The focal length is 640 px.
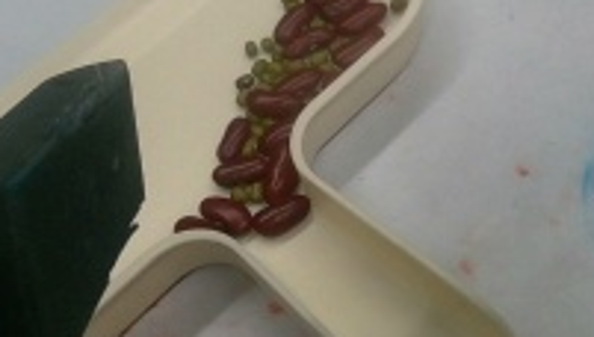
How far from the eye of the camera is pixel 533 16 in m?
0.181

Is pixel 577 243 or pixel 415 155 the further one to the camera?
pixel 415 155

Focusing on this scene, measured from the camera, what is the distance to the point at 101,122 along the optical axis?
0.311 ft

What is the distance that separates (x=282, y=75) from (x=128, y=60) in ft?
0.183

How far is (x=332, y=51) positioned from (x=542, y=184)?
0.070 m

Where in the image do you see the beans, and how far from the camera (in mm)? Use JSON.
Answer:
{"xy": [294, 78], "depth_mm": 183}

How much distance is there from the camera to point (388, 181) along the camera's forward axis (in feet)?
0.540

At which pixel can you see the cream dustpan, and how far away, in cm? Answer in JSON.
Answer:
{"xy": [199, 99], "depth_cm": 19.4}

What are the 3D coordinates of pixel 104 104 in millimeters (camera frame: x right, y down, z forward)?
(-28, -9, 96)

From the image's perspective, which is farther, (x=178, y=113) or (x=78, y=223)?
(x=178, y=113)

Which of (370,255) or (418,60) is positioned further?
(418,60)

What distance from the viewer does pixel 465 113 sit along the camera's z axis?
0.169m

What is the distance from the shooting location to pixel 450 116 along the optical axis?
0.170 meters

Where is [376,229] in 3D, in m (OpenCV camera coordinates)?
(0.019, 0.014, 0.154)

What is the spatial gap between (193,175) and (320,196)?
1.55 inches

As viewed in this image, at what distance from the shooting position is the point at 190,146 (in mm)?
186

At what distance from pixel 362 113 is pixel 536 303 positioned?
6.8 centimetres

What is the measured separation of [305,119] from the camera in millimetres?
159

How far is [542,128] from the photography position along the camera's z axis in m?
0.162
